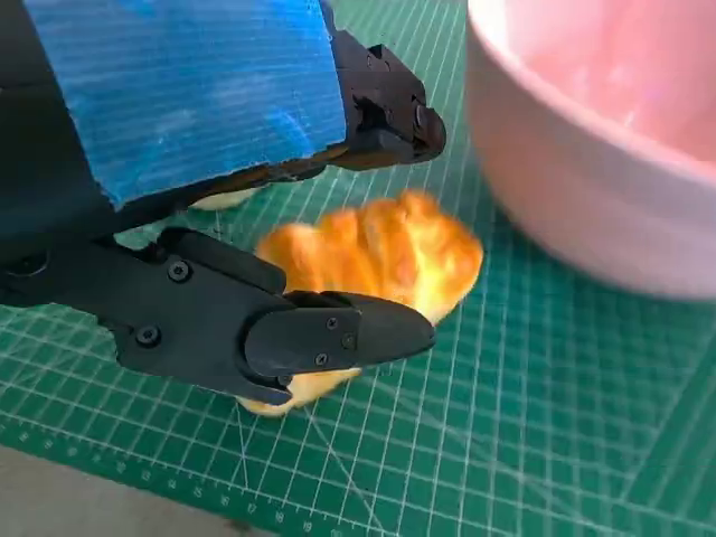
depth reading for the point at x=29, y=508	0.143 m
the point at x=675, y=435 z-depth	0.171 m
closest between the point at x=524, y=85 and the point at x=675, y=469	the point at x=524, y=85
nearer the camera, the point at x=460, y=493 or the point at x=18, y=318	the point at x=460, y=493
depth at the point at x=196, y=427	0.162 m
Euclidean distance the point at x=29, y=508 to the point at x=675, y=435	0.234 m
